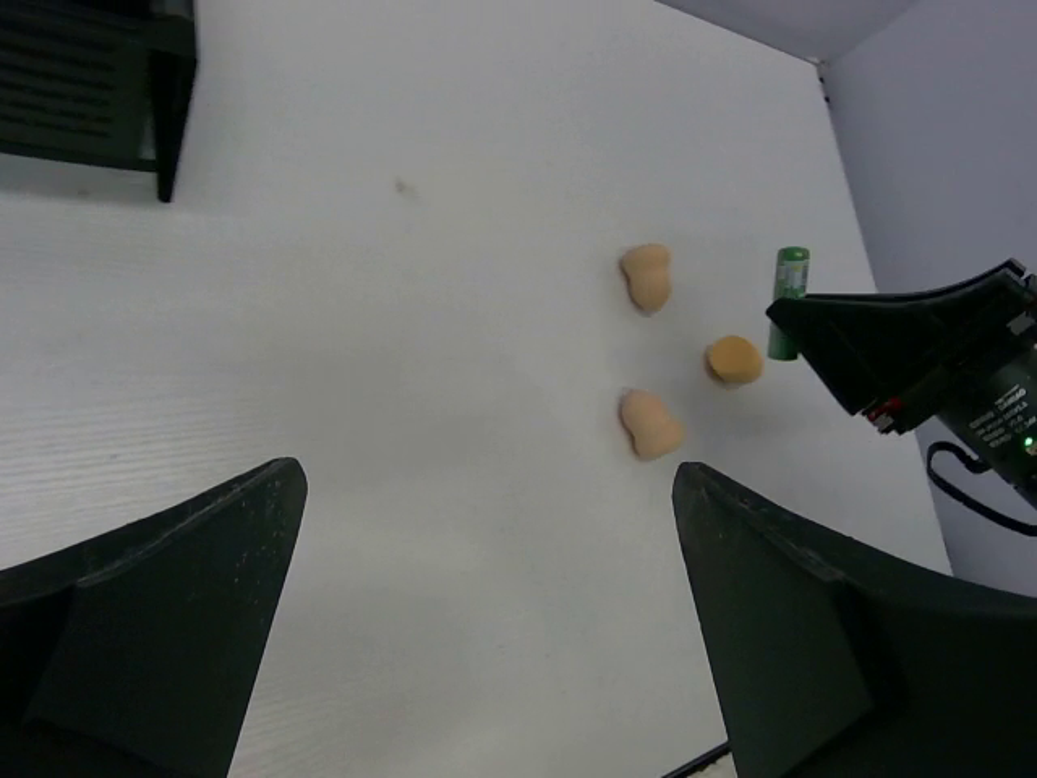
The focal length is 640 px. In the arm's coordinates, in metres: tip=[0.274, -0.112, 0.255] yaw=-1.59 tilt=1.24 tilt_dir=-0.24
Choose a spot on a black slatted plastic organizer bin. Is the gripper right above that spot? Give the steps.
Black slatted plastic organizer bin: at (94, 72)
Going straight down, the gripper lands at: (267, 538)
Gap right in the picture ≈ -0.110 m
Gap up in the picture ≈ 0.180 m
Picture right, in the arm's axes = (cos(yaw), sin(yaw)) = (cos(-1.59), sin(-1.59)) = (-0.019, -1.000)
Picture up, in the arm's axes = (-sin(yaw), cos(yaw)) = (1.000, -0.019)
Move = gap right × picture right + gap up × picture up = -0.110 × (-0.019, -1.000) + 0.180 × (1.000, -0.019) = (0.182, 0.107) m
Goal = tip + move = (0.274, -0.112) + (0.182, 0.107) = (0.456, -0.005) m
Distance to move = √(0.182² + 0.107²) = 0.211 m
Lined up (within 0.02 m)? 0.211 ≥ 0.02, so no
